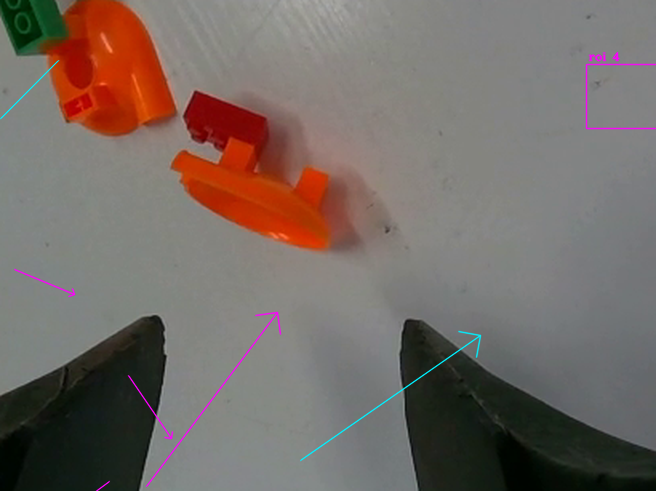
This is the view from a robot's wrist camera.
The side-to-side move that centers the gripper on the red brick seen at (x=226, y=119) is 2 centimeters to the left.
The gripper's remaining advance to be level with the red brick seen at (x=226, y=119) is 7 centimeters.
